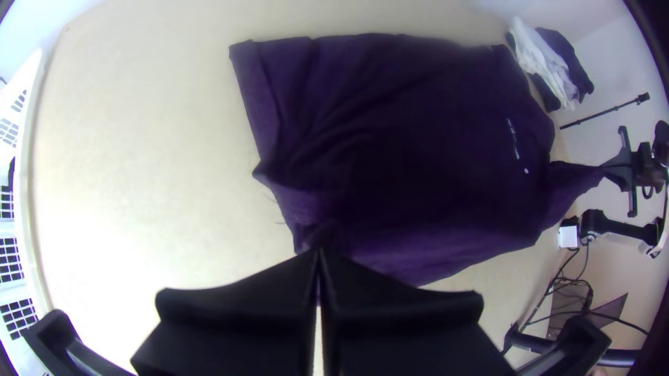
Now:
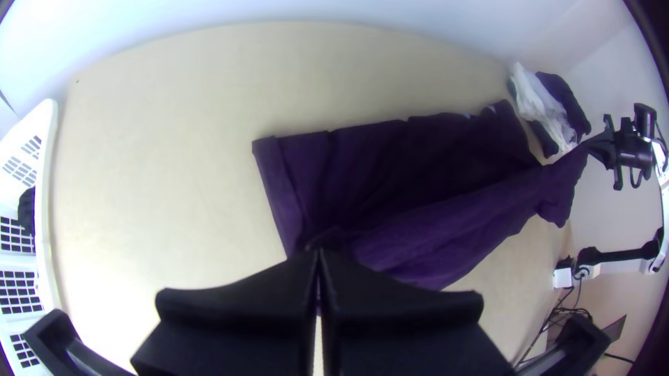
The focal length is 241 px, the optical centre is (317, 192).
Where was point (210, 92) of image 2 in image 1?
[193, 11]
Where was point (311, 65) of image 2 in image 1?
out of view
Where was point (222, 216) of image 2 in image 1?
[193, 114]
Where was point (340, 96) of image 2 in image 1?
[326, 12]
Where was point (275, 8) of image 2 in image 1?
out of view
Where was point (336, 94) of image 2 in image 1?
[321, 10]
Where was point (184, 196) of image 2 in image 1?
[156, 99]
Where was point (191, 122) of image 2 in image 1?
[171, 36]
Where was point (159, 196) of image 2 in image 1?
[131, 103]
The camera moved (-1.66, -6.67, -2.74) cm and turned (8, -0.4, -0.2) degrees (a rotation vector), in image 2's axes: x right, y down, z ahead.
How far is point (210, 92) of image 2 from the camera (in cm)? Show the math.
In image 1: (193, 11)
Lens distortion: too large to triangulate
Depth by eye ≈ 25.5 cm
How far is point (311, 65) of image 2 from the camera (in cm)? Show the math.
In image 1: out of view, so can't triangulate
Depth by eye ≈ 30.6 cm
